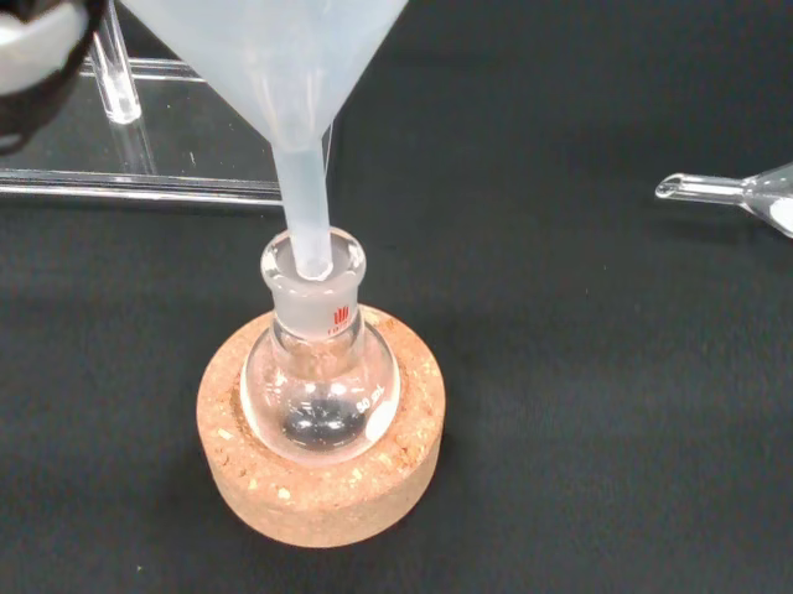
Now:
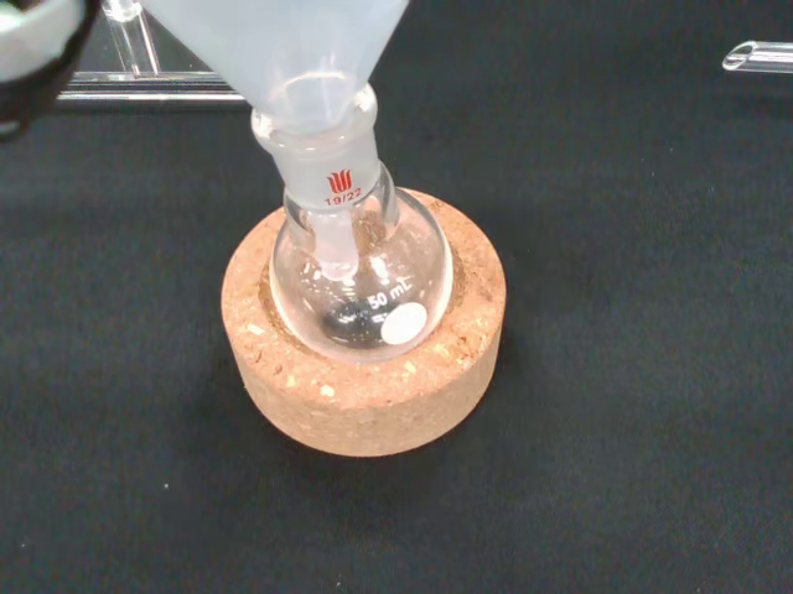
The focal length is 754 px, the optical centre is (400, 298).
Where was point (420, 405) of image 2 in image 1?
[364, 507]
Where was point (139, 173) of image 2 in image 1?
[130, 270]
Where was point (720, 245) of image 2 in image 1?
[640, 360]
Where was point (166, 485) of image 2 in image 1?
[139, 568]
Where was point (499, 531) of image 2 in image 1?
out of view
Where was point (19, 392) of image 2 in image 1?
[12, 476]
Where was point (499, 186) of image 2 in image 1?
[452, 295]
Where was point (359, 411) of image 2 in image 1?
[311, 512]
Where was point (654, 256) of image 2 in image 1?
[582, 368]
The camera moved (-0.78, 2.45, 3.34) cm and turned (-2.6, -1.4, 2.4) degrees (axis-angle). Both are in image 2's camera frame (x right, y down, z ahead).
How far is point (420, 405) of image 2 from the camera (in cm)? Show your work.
Match in image 1: (364, 507)
Lens distortion: small
Without the rotation = (364, 507) rotated by (2.6, 1.4, -2.4) degrees = (391, 471)
Disparity in y = 471 - 405 = 66 px
Pixels from centre = 471 - 298 = 173 px
Depth = (focal length * move down - pixels from centre * move ahead) / disparity = (754 * 2.45 - 173 * 3.34) / 66 = (1847.3 - 577.82) / 66 = 1269.48 / 66 = 19.2 cm
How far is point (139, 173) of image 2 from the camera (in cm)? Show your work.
Match in image 1: (130, 270)
Lens distortion: small
Without the rotation = (130, 270) rotated by (2.6, 1.4, -2.4) degrees = (148, 247)
Disparity in y = 247 - 173 = 74 px
Pixels from centre = 247 - 298 = -51 px
Depth = (focal length * move down - pixels from centre * move ahead) / disparity = (754 * 2.45 - (-51) * 3.34) / 74 = (1847.3 - (-170.34)) / 74 = 2017.64 / 74 = 27.3 cm
